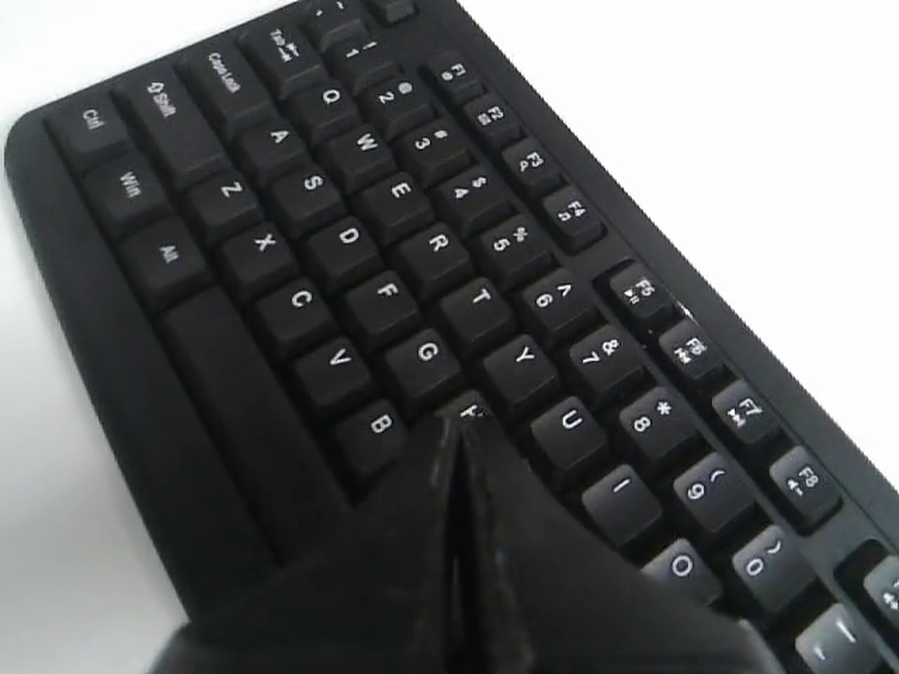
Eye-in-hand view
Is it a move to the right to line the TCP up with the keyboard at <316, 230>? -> no
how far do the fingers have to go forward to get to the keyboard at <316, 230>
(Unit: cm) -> Something like 7.8 centimeters.
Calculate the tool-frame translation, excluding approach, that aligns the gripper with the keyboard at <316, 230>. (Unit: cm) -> Move 3.6 centimeters to the left and 2.9 centimeters up.
